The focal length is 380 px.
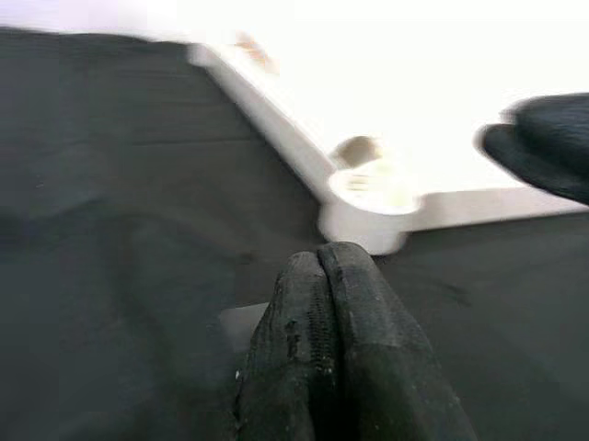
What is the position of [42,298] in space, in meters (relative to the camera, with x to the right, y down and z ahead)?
(-0.129, 0.041, 0.189)

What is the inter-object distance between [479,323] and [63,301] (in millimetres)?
239

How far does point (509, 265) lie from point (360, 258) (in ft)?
0.82

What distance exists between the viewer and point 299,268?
8.1 cm

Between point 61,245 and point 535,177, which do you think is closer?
point 535,177

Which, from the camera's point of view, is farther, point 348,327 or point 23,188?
point 23,188

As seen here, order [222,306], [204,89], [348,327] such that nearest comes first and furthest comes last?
[348,327]
[222,306]
[204,89]

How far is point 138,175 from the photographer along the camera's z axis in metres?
0.30

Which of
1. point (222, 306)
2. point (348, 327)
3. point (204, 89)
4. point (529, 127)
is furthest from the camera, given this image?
point (204, 89)

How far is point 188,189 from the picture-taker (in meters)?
0.29

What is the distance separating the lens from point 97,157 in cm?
30.6

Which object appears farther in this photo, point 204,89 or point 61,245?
point 204,89

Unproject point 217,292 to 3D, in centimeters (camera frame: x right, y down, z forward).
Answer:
(-4.5, 4.2, 21.2)

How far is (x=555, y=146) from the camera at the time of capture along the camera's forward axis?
0.434ft

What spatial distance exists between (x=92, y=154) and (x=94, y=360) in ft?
0.65

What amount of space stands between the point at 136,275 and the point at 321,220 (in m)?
0.13

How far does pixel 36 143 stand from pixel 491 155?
33.5 centimetres

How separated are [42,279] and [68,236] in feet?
0.12

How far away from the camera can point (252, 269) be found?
0.23 m

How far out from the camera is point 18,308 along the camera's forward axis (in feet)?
0.60

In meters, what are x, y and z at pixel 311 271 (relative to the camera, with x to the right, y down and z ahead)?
(0.003, 0.011, 0.080)

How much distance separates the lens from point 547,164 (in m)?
0.14

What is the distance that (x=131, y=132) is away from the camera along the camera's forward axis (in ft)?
1.16
